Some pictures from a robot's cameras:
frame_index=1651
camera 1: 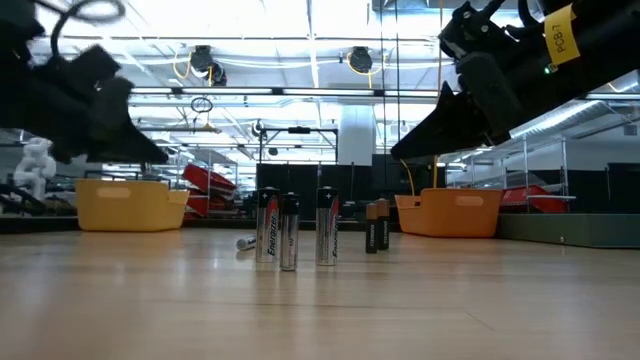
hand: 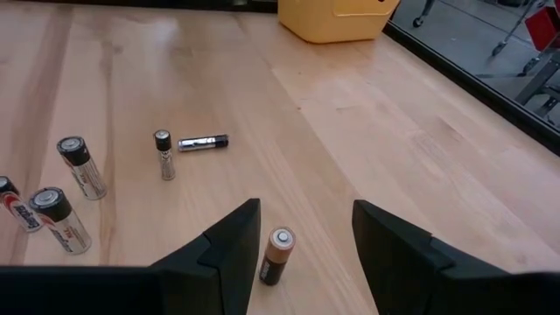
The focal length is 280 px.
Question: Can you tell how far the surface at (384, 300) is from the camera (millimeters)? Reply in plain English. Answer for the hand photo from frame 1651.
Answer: Along the camera's viewing axis, the surface at (384, 300) is 80 mm out.

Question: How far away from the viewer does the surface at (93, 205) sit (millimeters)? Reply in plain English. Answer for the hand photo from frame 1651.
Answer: The surface at (93, 205) has a depth from the camera of 196 mm.

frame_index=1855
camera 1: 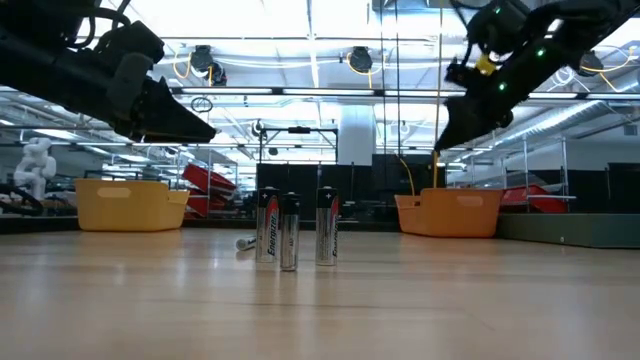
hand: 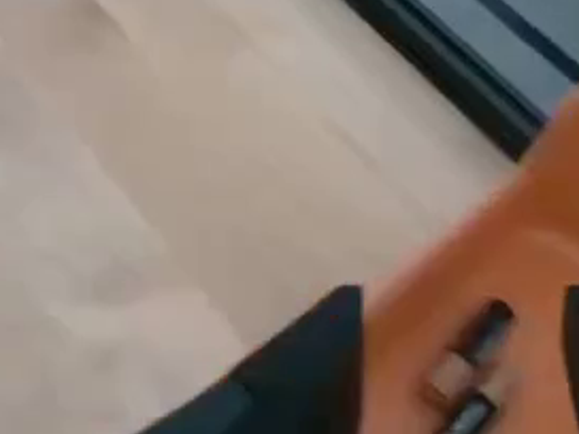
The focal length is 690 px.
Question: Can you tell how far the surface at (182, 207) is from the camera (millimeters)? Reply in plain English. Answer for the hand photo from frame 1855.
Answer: From where the picture was taken, the surface at (182, 207) is about 288 mm away.

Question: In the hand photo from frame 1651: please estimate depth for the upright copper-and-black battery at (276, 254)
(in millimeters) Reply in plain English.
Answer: The z-distance from the camera to the upright copper-and-black battery at (276, 254) is 151 mm.

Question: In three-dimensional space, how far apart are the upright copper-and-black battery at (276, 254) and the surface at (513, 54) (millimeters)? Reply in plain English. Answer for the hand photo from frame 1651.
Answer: Going straight from the upright copper-and-black battery at (276, 254) to the surface at (513, 54) covers 4478 mm.

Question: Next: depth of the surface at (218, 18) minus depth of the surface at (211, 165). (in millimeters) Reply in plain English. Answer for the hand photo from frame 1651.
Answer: The extra depth of the surface at (218, 18) over the surface at (211, 165) is 231 mm.

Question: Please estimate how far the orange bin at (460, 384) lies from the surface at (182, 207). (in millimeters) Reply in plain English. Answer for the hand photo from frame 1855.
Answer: Going straight from the orange bin at (460, 384) to the surface at (182, 207) covers 129 mm.

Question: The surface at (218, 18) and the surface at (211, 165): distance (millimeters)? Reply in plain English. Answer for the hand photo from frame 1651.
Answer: A string stretched from the surface at (218, 18) to the surface at (211, 165) would measure 337 mm.

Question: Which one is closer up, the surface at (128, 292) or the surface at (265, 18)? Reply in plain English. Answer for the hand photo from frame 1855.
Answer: Out of the surface at (128, 292) and the surface at (265, 18), closest to the camera is the surface at (128, 292).

